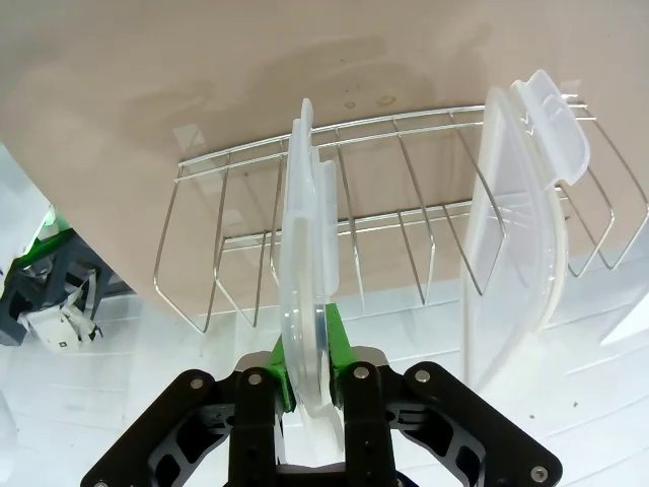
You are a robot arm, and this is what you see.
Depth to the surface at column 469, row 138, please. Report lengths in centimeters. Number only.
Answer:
23.7
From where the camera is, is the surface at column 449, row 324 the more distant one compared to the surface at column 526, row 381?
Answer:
yep
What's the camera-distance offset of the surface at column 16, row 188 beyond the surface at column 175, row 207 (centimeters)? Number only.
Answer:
5.9
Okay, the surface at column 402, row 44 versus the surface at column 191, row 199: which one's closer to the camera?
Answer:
surface at column 402, row 44
